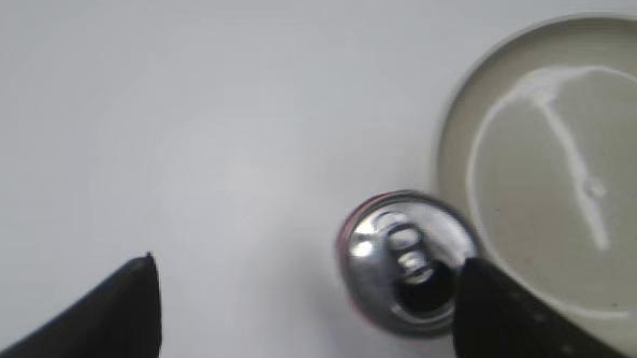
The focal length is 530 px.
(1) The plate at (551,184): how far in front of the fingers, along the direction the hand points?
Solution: around 19.2cm
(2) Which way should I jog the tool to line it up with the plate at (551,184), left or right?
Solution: right
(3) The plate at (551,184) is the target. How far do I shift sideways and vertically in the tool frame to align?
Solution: 15.2cm right, then 5.8cm down
